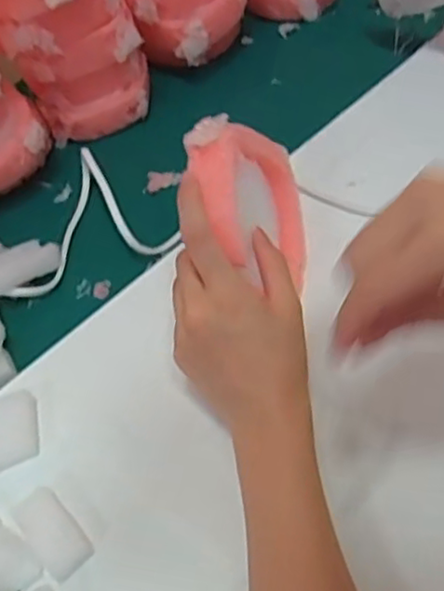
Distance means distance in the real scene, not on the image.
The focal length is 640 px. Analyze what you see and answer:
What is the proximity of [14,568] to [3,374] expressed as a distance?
0.414 ft

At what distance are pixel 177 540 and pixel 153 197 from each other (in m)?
0.263

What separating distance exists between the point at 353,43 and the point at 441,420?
0.383 m

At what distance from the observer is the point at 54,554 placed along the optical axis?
0.359 m

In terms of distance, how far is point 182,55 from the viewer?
0.563 metres

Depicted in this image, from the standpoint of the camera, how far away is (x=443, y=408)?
1.183 ft

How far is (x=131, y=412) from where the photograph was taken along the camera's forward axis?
401 millimetres

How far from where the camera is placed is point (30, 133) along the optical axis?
0.518 m

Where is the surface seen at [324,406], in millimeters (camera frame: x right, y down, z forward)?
(61, 63, 361)

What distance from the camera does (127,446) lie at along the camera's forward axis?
391mm

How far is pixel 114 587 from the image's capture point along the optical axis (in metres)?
0.351

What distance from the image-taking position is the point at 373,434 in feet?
1.162

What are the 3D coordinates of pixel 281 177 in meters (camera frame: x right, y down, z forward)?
(0.041, -0.076, 0.407)

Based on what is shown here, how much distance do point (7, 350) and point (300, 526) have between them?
0.246 m

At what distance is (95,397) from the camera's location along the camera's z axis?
41.3cm

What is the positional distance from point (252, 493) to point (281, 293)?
0.107m

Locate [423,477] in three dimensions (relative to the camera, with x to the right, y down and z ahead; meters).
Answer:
(0.113, 0.101, 0.340)
